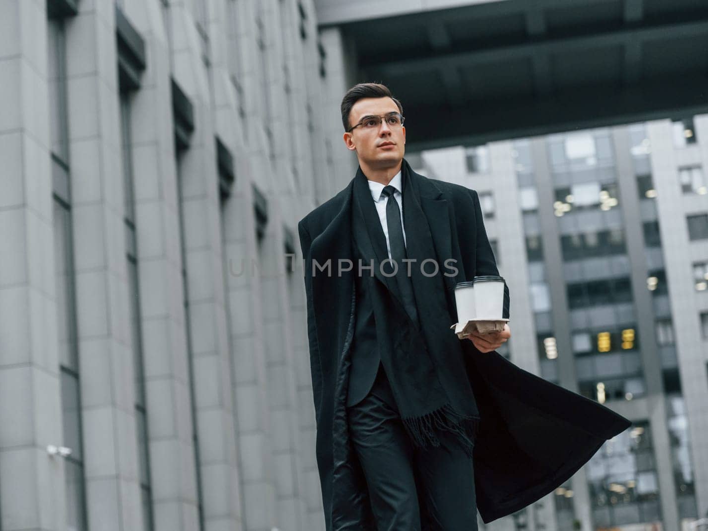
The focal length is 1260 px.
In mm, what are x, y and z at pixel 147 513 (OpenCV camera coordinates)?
(-3398, 4076, 20734)

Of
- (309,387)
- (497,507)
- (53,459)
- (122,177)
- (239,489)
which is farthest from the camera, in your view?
(309,387)

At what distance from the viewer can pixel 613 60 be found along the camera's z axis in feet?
153

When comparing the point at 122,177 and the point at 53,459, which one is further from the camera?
the point at 122,177

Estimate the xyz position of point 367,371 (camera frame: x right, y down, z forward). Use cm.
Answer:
(6, 43, 507)

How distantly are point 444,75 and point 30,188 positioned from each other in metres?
32.2

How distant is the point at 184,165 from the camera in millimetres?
25187

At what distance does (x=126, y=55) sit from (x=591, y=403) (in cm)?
1731

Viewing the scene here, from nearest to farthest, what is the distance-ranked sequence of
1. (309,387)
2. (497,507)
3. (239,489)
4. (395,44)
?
(497,507), (239,489), (309,387), (395,44)

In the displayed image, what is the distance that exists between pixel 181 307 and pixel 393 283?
17117mm

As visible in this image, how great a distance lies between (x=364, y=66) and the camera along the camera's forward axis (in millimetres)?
46193

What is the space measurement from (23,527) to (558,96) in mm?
37201

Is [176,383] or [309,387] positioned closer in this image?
[176,383]

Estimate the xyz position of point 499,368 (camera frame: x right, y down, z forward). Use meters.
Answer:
(0.60, 0.42, 5.21)

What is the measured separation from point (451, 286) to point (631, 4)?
38330mm

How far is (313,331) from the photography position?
5.38 metres

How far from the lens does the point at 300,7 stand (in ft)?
131

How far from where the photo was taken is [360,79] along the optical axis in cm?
4775

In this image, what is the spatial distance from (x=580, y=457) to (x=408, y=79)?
138 ft

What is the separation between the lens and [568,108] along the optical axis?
48112mm

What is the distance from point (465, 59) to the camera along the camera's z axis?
4457 centimetres

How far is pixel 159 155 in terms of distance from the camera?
21.8 meters
